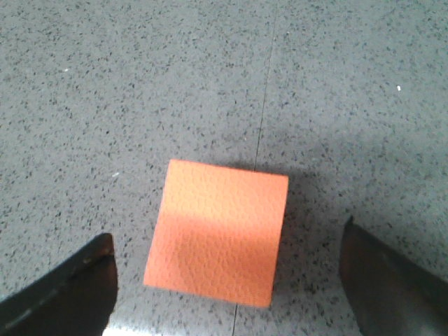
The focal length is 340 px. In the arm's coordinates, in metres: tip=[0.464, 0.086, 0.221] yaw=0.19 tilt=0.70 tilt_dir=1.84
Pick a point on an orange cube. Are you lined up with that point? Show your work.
Orange cube: pixel (213, 250)
Going straight down, the gripper lands at: (236, 261)
Gap right in the picture ~ -0.010 m
Gap up in the picture ~ 0.005 m
Picture right, in the arm's axes = (cos(yaw), sin(yaw)) = (cos(0.19), sin(0.19)) = (0.982, 0.189)
Picture up, in the arm's axes = (-sin(yaw), cos(yaw)) = (-0.189, 0.982)
Move = gap right * picture right + gap up * picture up = -0.010 * (0.982, 0.189) + 0.005 * (-0.189, 0.982) = (-0.011, 0.003) m
Target = tip + move = (0.464, 0.086) + (-0.011, 0.003) = (0.453, 0.089) m
Distance to move = sqrt((-0.011)**2 + 0.003**2) = 0.011 m
Lined up (within 0.02 m)? 0.011 < 0.02, so yes
